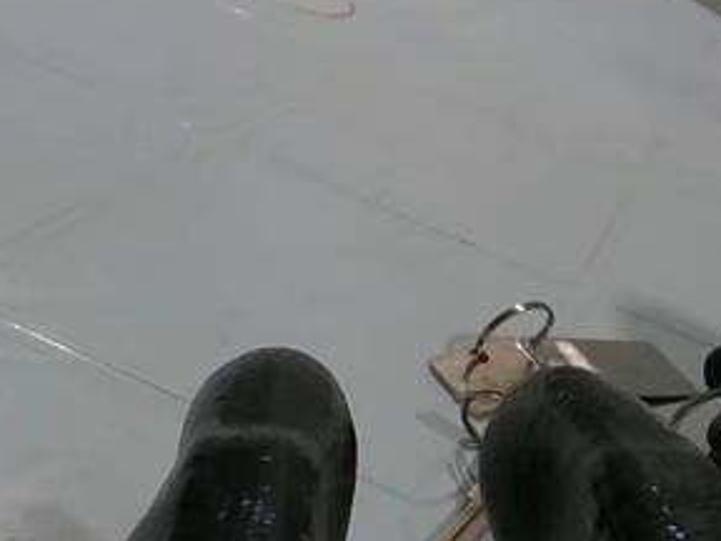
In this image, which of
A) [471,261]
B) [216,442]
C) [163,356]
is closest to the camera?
[216,442]

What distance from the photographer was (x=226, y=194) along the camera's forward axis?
0.266 metres

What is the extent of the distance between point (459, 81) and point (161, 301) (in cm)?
22.2

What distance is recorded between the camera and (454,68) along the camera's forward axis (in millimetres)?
416

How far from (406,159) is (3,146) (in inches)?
4.97

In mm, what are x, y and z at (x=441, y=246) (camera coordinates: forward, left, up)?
(278, -22, 6)

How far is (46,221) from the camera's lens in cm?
22.7

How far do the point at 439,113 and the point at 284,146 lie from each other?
3.32 inches

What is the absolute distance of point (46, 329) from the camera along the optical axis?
19.6 centimetres

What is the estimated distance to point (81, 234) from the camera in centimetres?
22.8

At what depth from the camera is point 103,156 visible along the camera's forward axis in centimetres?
26.1

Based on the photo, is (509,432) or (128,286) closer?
(509,432)

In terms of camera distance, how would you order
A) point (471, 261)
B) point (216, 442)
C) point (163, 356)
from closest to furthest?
point (216, 442) < point (163, 356) < point (471, 261)

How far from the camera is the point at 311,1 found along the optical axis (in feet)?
1.414

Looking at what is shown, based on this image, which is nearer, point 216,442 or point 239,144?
point 216,442

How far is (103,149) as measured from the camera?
0.264 meters

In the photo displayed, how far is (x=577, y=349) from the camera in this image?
0.252m

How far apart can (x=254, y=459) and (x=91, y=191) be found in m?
0.184

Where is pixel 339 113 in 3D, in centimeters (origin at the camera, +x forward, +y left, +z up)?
(33.6, 0.7, 5.1)

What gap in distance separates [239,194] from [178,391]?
0.283ft

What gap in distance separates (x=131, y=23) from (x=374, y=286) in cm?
15.4

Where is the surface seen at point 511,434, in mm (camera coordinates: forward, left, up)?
(96, -14, -16)

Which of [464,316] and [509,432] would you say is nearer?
[509,432]
